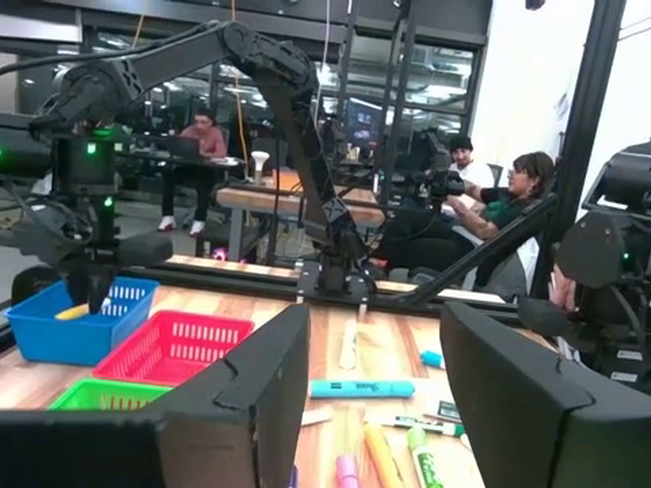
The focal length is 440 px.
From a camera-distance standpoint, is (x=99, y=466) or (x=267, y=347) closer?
(x=99, y=466)

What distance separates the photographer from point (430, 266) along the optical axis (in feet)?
6.98

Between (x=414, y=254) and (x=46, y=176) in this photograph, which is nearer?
(x=46, y=176)

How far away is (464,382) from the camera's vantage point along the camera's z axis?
0.09 metres

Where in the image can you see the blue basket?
(79, 323)

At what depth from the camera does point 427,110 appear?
12.002 ft

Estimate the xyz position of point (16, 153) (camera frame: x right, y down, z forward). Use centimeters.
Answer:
(-30.4, -8.9, 44.0)

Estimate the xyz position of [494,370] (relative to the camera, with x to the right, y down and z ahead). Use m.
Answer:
(0.030, 0.023, 0.078)

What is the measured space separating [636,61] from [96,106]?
4136 millimetres

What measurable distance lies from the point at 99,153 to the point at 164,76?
11.6cm

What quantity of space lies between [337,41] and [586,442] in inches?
152.36

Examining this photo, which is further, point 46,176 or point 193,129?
point 193,129

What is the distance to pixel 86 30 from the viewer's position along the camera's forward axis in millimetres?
4075

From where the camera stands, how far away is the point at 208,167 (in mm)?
3614

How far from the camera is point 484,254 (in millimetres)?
729

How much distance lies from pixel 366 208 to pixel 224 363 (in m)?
1.93

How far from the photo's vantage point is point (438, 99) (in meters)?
3.64

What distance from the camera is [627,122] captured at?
3.38 m
